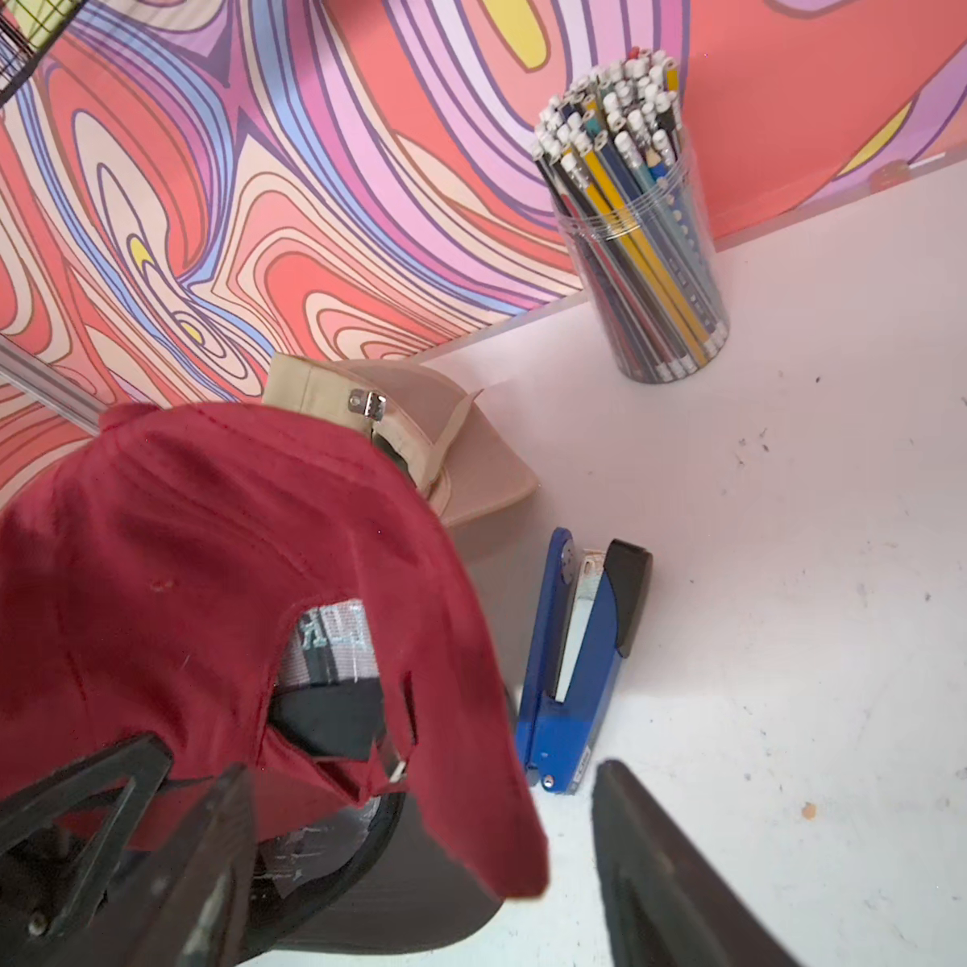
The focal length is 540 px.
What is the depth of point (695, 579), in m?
0.342
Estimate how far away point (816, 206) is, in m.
0.431
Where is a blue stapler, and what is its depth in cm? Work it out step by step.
Pixel: (596, 582)
Edge pixels: (528, 655), (616, 671)
Size in pixels = √((616 − 528)² + (671 − 655)²) = 89 px
Actual size ≈ 5.3 cm
Depth = focal length × actual size / size in pixels = 540 × 5.3 / 89 = 32.2 cm
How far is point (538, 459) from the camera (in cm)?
46.1
